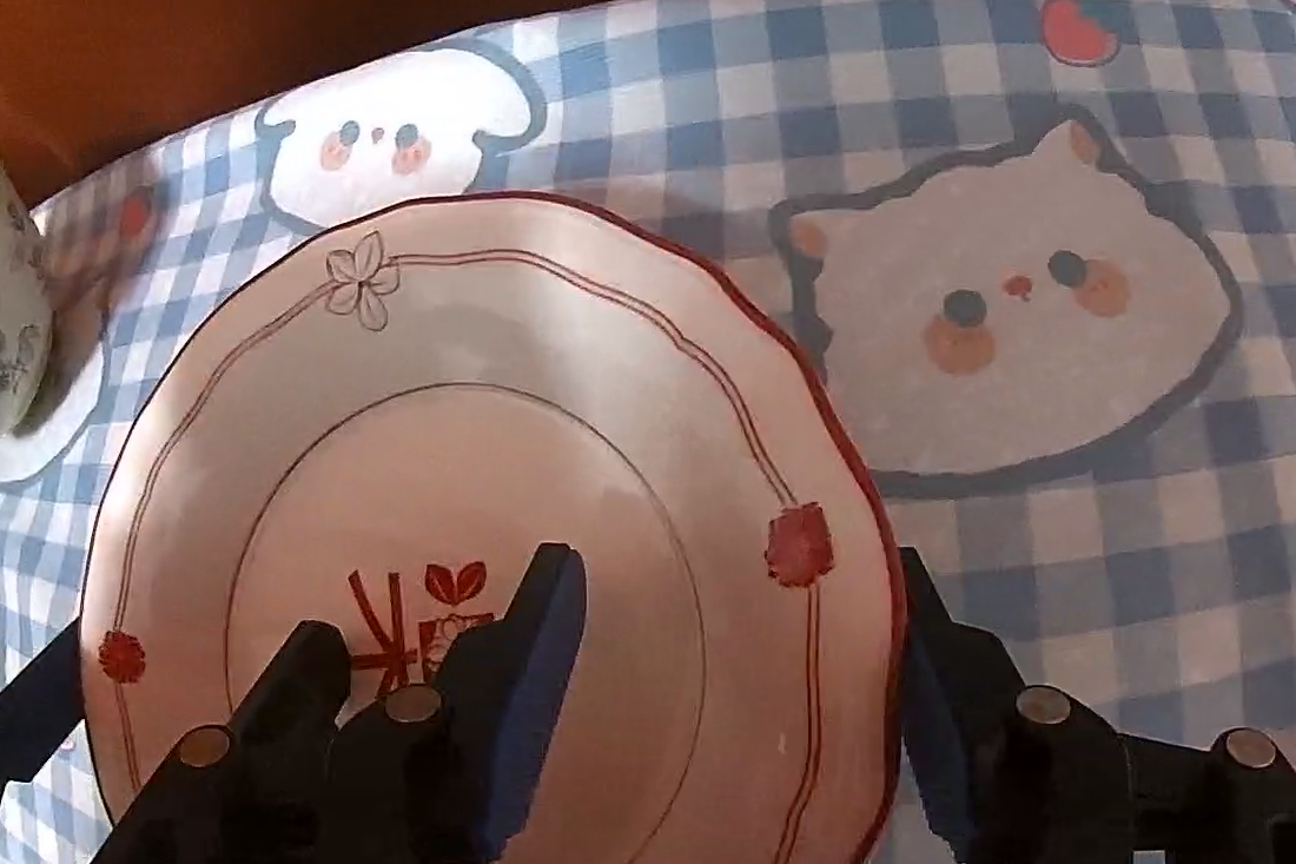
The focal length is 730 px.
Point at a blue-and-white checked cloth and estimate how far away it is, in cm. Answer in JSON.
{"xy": [1198, 619], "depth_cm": 11.5}
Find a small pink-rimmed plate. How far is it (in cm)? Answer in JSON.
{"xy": [451, 386], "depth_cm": 14.4}
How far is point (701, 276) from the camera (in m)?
0.12
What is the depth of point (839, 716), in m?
0.09
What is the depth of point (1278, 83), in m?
0.15
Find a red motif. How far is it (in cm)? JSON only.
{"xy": [799, 555], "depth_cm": 10.4}
